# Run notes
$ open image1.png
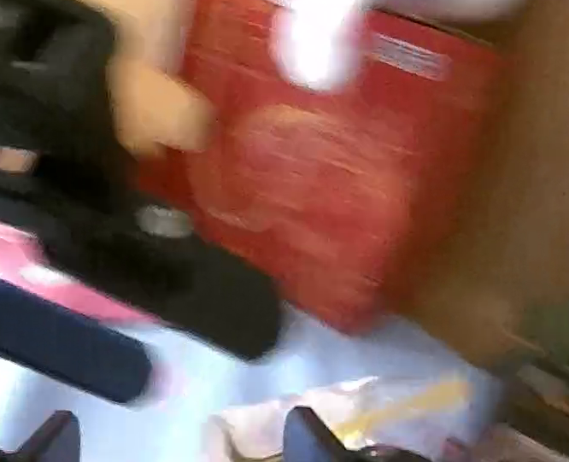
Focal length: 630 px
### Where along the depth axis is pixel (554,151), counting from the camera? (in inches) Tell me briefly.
Pixel (554,151) is at a depth of 15.4 inches.

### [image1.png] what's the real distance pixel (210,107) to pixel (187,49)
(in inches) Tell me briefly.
Going straight from pixel (210,107) to pixel (187,49) covers 1.7 inches.

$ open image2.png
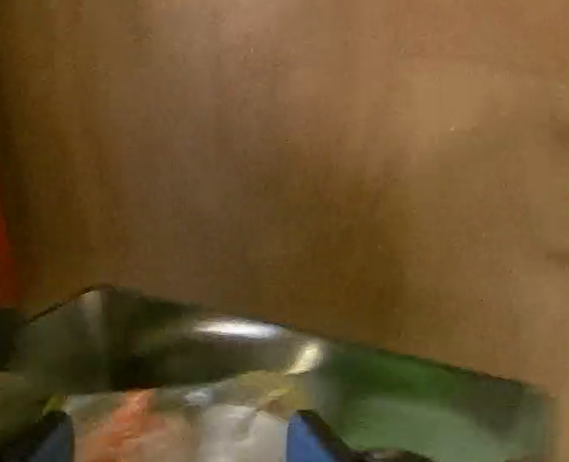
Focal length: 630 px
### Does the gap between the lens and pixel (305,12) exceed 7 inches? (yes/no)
yes

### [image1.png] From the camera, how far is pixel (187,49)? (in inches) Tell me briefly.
Pixel (187,49) has a depth from the camera of 16.2 inches.

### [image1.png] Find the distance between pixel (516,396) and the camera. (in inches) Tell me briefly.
The camera sees pixel (516,396) at a depth of 9.6 inches.

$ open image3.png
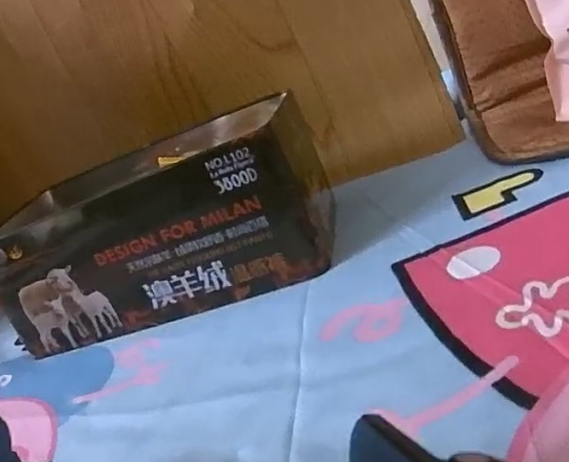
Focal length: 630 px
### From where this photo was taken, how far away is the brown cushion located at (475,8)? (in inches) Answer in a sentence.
The brown cushion located at (475,8) has a depth from the camera of 16.9 inches.

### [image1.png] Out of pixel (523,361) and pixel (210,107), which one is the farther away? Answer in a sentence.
Between pixel (523,361) and pixel (210,107), the more distant from the lens is pixel (210,107).

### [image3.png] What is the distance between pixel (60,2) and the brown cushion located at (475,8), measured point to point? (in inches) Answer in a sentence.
Measured point to point, pixel (60,2) and the brown cushion located at (475,8) are 12.3 inches apart.

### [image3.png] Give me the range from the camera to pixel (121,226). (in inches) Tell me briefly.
The depth of pixel (121,226) is 13.0 inches.

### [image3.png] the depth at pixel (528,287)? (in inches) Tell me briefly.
The picture puts pixel (528,287) at a depth of 9.6 inches.

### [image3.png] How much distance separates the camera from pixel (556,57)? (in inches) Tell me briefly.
The picture puts pixel (556,57) at a depth of 14.9 inches.

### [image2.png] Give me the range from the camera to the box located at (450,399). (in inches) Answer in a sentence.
The z-distance from the camera to the box located at (450,399) is 9.1 inches.

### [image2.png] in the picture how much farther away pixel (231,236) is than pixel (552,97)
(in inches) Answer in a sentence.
Seen from the camera, pixel (231,236) lies further off than pixel (552,97) by about 3.6 inches.

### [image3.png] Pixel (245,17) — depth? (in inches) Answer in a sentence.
Relative to the camera, pixel (245,17) sits at a depth of 17.9 inches.

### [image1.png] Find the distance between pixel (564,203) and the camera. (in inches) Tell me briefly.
Pixel (564,203) is at a depth of 15.4 inches.

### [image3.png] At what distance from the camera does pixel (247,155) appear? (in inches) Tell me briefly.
From the lens, pixel (247,155) is about 12.2 inches away.

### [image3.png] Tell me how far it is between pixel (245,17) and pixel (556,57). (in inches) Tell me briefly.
The straight-line distance between pixel (245,17) and pixel (556,57) is 8.8 inches.

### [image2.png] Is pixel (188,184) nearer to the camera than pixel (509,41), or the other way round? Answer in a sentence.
Measured from the camera, the closer of pixel (509,41) and pixel (188,184) is pixel (509,41).

